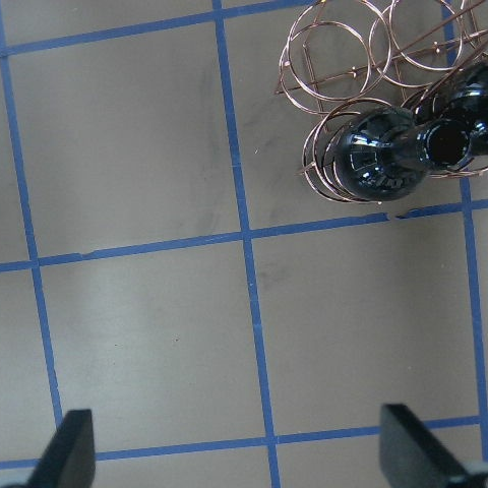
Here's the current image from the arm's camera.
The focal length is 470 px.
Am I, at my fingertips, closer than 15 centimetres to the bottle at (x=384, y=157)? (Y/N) N
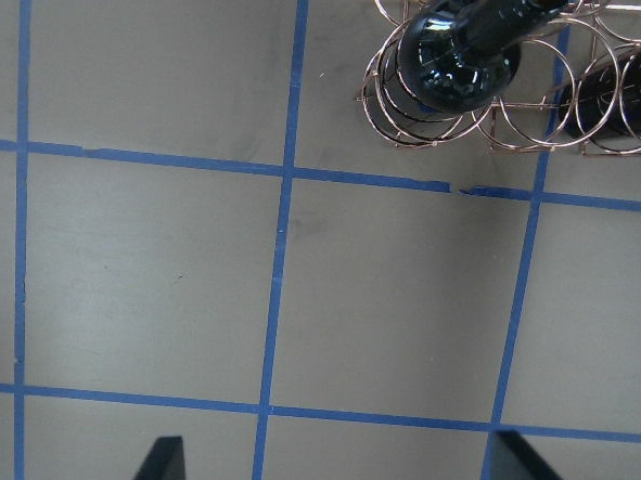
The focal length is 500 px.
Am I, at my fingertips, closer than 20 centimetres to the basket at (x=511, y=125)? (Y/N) N
